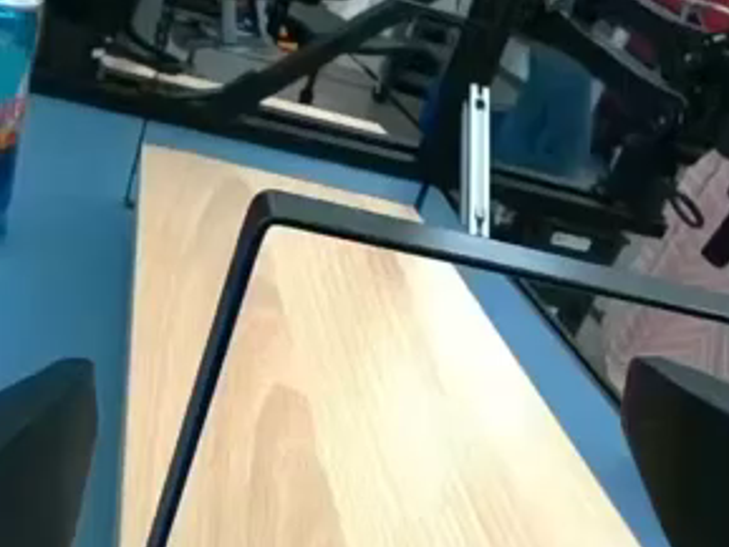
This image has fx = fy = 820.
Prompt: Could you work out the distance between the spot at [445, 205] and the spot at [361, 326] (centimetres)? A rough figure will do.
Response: The spot at [361, 326] lies at a distance from the spot at [445, 205] of about 45 centimetres.

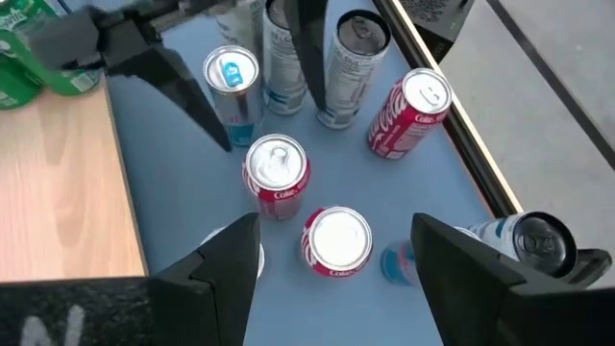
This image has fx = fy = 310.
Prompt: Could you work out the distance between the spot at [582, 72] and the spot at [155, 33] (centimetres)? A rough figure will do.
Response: The spot at [155, 33] lies at a distance from the spot at [582, 72] of about 211 centimetres.

